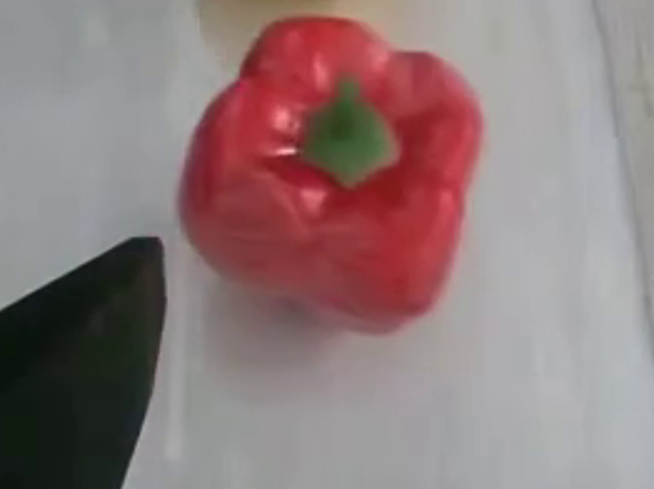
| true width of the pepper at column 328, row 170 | 0.060 metres. |
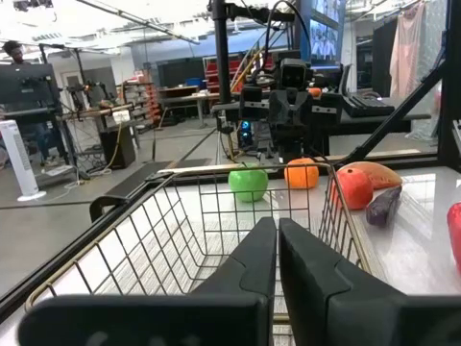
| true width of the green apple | 0.069 metres. |
